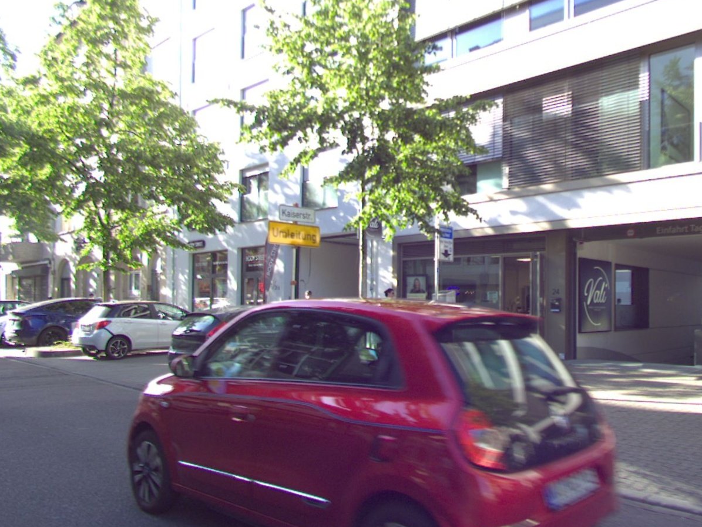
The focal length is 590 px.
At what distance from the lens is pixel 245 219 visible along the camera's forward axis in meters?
22.9

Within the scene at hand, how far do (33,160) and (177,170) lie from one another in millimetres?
3595

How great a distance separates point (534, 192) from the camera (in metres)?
13.1

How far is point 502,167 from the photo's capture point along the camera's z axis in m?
14.2

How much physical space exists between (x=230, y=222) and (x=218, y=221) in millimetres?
633

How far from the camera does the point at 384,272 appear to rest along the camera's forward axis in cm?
1671

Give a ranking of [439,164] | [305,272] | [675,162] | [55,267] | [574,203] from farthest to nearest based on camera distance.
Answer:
[55,267]
[305,272]
[574,203]
[675,162]
[439,164]

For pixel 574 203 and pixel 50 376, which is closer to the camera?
pixel 574 203

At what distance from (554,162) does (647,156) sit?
7.09 ft

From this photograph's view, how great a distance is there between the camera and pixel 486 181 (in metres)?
14.8

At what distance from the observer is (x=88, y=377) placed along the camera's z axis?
42.9 ft

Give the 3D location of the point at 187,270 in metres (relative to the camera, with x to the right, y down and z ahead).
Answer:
(-6.76, 0.33, 25.64)

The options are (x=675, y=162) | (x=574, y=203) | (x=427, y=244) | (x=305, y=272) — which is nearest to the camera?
(x=675, y=162)

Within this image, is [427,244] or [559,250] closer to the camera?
[559,250]

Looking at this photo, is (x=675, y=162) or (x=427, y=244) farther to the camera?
(x=427, y=244)

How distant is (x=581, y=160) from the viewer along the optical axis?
12.5 metres

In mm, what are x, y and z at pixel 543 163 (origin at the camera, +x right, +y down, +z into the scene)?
(4498, -2268, 13341)

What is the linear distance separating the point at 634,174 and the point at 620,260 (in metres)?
4.52

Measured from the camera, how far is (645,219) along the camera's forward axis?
11.2 metres

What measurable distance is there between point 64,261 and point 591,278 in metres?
31.9

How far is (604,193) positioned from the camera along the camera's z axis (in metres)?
11.9

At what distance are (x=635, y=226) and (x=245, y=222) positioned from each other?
47.8ft

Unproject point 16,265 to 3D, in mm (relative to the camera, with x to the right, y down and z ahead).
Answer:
(-22337, 201, 42811)
